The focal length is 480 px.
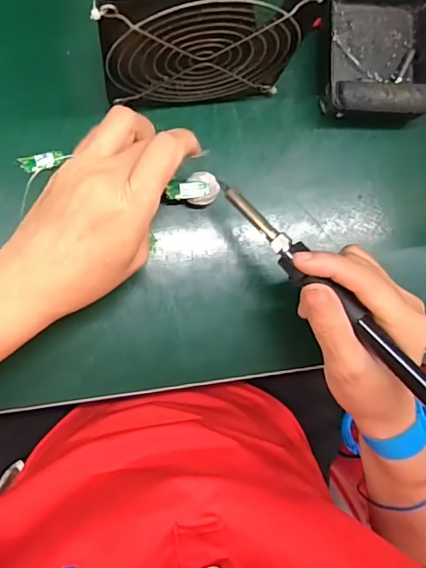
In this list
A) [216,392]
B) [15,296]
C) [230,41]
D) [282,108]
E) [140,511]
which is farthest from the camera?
[216,392]

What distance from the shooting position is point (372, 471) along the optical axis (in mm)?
368

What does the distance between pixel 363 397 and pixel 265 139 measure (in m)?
0.19

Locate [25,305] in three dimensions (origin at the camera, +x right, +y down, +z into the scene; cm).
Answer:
(-9.9, 1.0, 24.6)

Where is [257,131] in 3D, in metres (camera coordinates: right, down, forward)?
(0.032, -0.114, 0.350)

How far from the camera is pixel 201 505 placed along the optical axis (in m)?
0.32

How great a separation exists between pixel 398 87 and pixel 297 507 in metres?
0.29

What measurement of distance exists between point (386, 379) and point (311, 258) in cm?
8.1

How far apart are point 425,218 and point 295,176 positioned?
0.347ft

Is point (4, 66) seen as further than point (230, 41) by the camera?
Yes

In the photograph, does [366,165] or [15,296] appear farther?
[366,165]

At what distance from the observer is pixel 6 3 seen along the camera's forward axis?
1.078ft

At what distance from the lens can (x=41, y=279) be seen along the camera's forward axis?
0.24m

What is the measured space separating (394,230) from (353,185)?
0.04 meters

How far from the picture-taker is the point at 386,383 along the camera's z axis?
0.928 feet

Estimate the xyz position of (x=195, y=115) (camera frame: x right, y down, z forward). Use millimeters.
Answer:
(-13, -125, 345)

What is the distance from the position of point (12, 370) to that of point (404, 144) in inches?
13.03

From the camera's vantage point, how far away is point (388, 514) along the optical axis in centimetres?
36.9

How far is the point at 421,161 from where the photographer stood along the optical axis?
0.37m

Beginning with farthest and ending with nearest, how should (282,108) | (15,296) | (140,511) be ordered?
(282,108), (140,511), (15,296)

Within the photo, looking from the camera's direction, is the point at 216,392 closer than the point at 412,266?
No

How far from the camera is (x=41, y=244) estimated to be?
24.5 cm

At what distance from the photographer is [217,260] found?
0.34m
